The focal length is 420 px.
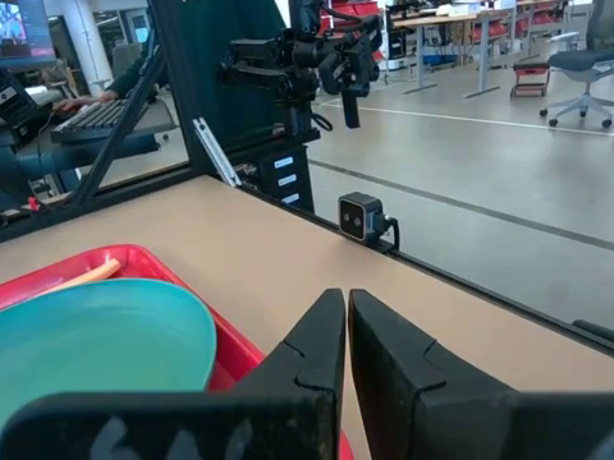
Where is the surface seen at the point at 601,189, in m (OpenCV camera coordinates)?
(1.466, -0.200, 2.039)

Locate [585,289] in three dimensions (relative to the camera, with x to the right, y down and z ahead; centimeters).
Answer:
(97.6, 20.9, 143.7)

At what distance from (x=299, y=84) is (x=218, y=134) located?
0.201 metres

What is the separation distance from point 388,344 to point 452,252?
5.761 ft

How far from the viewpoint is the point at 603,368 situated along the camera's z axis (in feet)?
0.982

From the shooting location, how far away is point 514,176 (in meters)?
2.266

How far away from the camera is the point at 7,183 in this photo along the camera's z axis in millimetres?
657

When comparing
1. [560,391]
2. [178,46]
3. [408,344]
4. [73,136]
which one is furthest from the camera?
[73,136]

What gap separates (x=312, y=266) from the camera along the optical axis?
44.6 cm

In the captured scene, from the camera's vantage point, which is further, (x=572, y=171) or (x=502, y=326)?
(x=572, y=171)

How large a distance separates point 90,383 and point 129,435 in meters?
0.337

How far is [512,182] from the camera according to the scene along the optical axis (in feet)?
7.289

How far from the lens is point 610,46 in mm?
2715

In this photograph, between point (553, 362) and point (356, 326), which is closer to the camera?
point (356, 326)

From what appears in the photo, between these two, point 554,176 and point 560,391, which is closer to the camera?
point 560,391

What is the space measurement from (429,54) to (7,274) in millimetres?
5164

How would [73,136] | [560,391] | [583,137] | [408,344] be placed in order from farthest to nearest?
[583,137] > [73,136] > [560,391] > [408,344]

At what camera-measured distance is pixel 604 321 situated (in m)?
1.293

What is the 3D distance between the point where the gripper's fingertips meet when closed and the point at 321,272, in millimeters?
326

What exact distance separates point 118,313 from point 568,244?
180.7cm

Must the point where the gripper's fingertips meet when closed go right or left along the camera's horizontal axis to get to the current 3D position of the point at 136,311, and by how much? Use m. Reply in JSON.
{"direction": "left", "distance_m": 0.164}

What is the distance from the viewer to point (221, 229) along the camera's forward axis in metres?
0.555

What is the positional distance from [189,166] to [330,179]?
180.1 cm

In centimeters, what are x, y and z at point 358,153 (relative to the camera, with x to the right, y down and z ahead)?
(35.7, -52.5, 287.0)

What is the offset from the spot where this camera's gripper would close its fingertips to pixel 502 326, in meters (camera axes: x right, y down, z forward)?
(0.152, 0.060, 0.234)

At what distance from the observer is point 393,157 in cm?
272.6

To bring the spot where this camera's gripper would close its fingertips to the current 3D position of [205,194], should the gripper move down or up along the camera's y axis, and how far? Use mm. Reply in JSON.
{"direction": "up", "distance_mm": 77}
